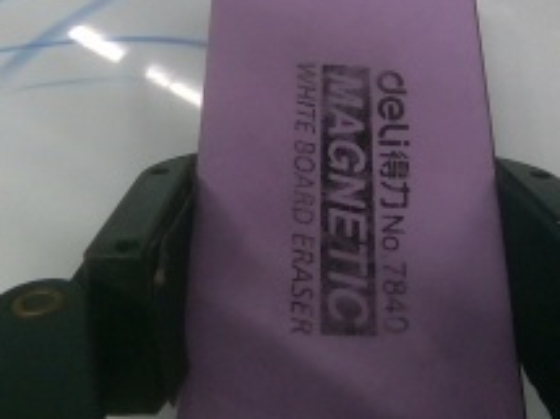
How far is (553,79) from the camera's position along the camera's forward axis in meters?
0.132

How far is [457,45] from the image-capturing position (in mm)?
89

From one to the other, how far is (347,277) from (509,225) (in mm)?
24

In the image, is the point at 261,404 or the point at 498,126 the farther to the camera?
the point at 498,126

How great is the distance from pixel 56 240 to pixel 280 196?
0.059 metres

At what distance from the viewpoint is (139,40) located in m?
0.133

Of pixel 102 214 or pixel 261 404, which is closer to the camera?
pixel 261 404

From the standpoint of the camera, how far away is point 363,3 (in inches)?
3.54

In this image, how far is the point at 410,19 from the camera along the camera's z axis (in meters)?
0.089

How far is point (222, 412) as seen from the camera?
7.6 cm

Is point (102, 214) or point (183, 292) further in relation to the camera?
point (102, 214)

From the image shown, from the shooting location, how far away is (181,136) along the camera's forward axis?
0.125m

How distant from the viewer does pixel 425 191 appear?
0.082 metres

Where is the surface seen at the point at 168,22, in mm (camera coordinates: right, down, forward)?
(-27, -45, 134)

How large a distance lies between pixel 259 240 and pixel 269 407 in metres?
0.022

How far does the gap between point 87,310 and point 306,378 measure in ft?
0.098

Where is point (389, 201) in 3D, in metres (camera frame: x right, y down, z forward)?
(0.016, -0.001, 0.082)

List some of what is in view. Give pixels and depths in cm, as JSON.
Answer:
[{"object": "scribble", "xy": [32, 50], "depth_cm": 13.1}, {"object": "eraser", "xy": [347, 212], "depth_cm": 8.1}]
